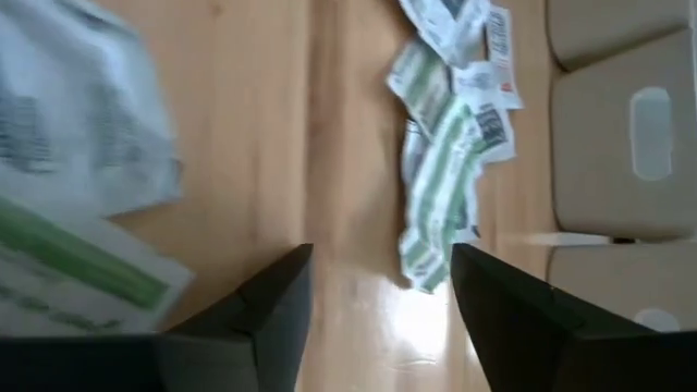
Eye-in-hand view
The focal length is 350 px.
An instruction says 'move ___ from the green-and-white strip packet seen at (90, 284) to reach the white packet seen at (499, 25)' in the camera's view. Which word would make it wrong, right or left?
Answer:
Left.
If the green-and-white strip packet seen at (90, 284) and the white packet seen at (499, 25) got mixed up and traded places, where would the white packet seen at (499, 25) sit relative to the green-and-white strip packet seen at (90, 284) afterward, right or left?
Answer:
Left.
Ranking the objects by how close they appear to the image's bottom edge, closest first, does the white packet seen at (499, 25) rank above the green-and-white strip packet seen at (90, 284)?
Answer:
No.
